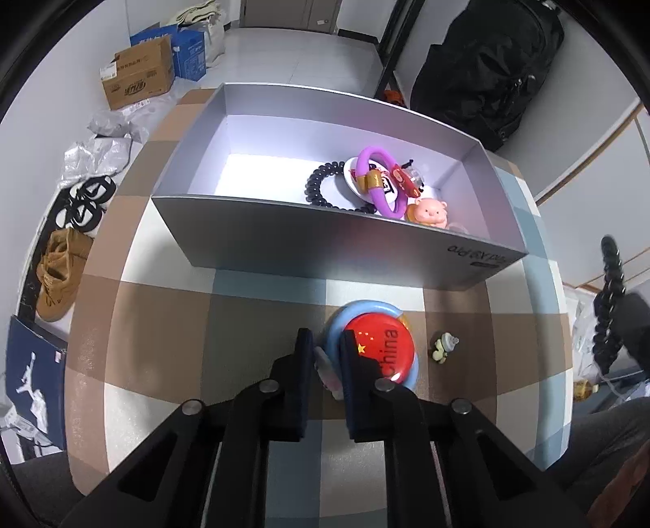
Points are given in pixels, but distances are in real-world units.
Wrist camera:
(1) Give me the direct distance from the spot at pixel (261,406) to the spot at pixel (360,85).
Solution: Estimated: 1.384 metres.
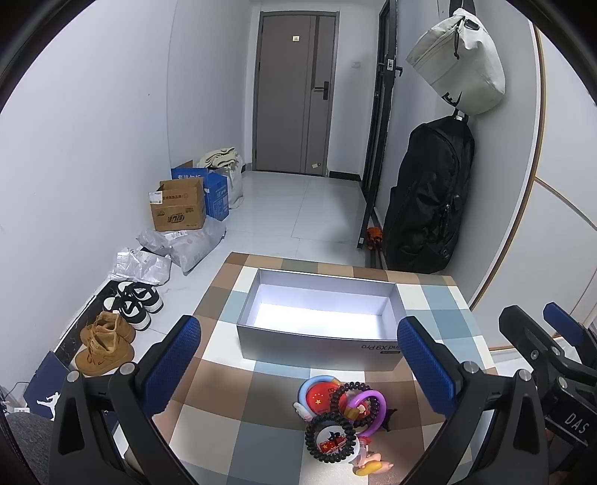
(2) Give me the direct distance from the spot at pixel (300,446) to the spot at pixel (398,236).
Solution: Estimated: 0.545 metres.
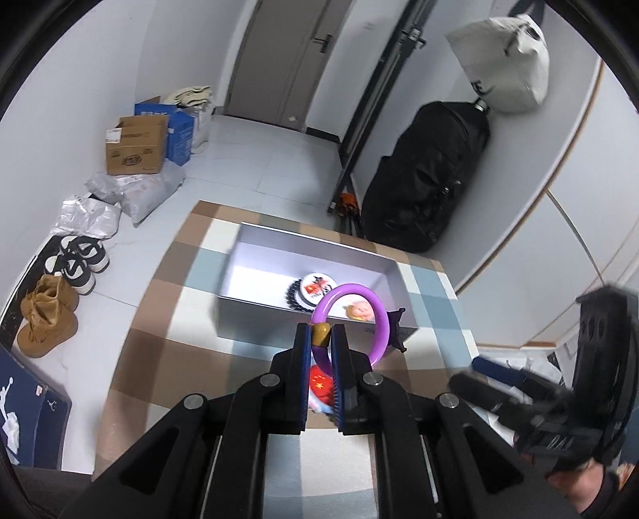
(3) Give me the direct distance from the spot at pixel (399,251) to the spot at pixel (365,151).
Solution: Estimated: 1.147 metres.
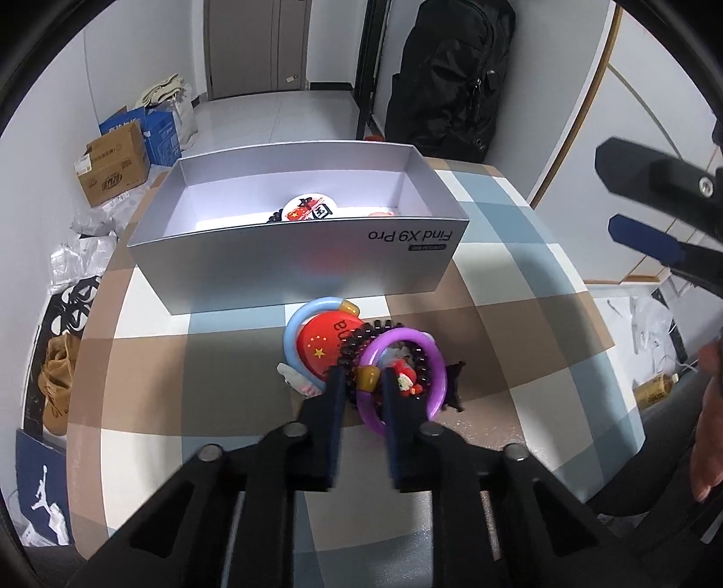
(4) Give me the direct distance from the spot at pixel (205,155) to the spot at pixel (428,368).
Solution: Estimated: 0.198 metres.
